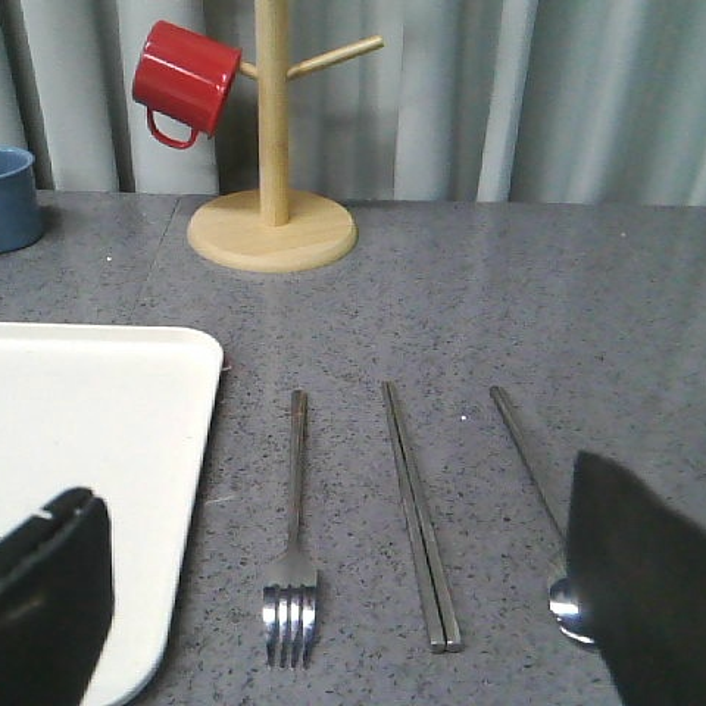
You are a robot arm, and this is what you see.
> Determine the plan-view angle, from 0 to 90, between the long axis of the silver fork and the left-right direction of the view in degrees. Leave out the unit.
87
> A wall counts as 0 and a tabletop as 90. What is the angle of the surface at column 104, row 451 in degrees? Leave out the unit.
90
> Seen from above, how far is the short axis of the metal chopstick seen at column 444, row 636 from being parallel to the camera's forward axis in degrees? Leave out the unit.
83
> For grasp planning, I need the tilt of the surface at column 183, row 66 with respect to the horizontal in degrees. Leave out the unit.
57
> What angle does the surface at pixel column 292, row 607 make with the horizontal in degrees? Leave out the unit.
5
